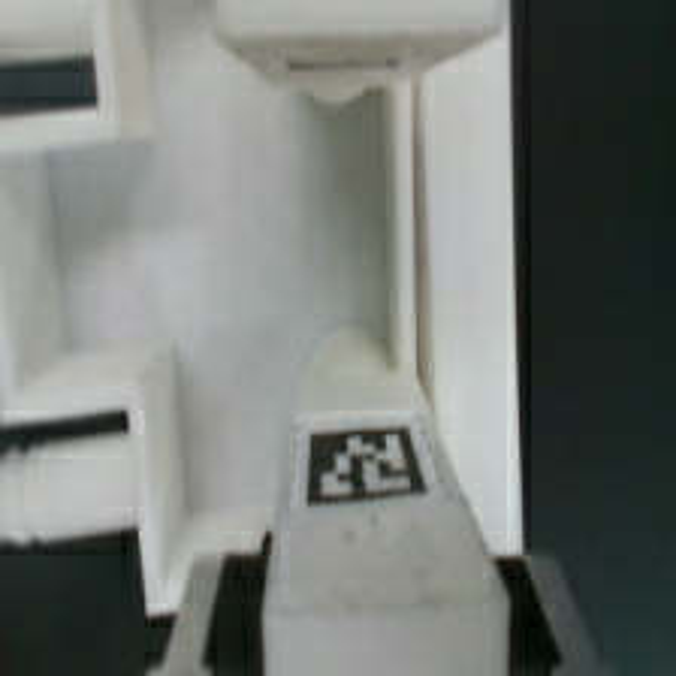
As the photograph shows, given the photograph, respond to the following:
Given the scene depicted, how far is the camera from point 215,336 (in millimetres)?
143

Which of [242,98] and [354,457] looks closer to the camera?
[354,457]

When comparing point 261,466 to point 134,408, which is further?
point 261,466

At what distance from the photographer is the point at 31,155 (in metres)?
0.13

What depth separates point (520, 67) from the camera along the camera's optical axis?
0.14 meters

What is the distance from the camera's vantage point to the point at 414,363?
0.395 feet

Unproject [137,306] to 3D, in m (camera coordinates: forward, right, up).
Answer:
(0.142, -0.061, 0.004)

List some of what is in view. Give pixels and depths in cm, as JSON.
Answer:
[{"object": "framed white slab", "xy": [76, 273], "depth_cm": 14.0}, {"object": "white block", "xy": [348, 37], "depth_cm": 5.3}]

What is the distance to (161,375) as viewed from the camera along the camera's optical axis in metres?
0.13

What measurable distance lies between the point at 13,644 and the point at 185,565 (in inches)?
2.91

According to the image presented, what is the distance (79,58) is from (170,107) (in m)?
0.02

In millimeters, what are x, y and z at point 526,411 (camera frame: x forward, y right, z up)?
(150, 58, -14)

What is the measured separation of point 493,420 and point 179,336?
9.1cm

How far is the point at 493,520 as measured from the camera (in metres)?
0.12

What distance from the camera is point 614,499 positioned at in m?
0.15

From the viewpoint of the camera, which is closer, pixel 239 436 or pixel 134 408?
pixel 134 408

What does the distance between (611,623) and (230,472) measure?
0.13 meters

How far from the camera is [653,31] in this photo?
0.14 metres
